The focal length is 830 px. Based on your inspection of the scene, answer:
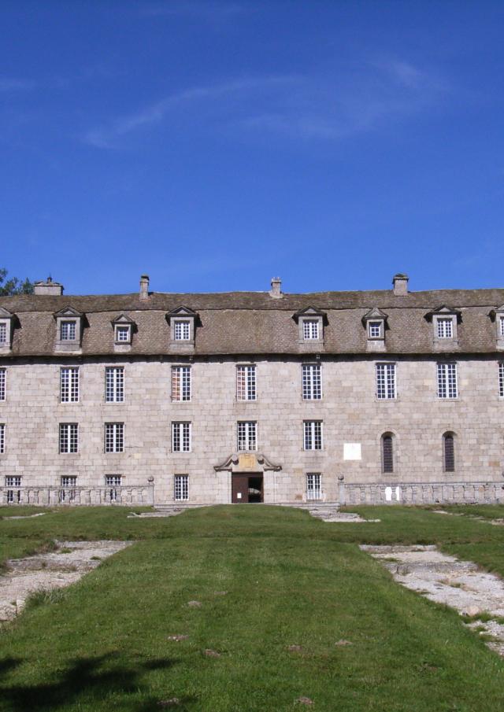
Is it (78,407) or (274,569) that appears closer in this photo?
(274,569)

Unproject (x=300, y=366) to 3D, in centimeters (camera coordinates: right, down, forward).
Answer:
(273, 58, 4712)

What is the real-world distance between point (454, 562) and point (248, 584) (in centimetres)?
585

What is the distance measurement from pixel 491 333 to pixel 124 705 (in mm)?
42509

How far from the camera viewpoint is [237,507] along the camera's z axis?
36.9 metres

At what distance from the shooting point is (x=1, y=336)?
47.7 m

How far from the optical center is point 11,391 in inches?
1852

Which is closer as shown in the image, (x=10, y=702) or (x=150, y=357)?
(x=10, y=702)

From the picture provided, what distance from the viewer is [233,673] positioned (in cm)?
845

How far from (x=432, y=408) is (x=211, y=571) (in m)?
33.3

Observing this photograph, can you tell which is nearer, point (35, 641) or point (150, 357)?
point (35, 641)

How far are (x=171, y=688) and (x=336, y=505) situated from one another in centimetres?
3317

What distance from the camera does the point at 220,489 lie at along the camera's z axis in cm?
4619

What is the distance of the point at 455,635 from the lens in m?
10.6

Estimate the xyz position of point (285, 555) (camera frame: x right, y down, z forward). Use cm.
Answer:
(71, 424, 1769)

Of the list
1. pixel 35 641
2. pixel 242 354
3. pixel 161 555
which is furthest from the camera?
pixel 242 354

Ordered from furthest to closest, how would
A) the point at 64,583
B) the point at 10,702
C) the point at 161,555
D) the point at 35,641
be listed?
the point at 161,555 > the point at 64,583 > the point at 35,641 > the point at 10,702

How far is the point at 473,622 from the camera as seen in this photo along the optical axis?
472 inches

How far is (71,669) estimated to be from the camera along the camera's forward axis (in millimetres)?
8586

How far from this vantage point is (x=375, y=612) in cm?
1164

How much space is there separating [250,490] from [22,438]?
13.0 meters

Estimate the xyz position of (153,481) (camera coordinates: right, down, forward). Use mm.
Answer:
(-5360, 6791, 45281)

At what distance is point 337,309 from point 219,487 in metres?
12.3
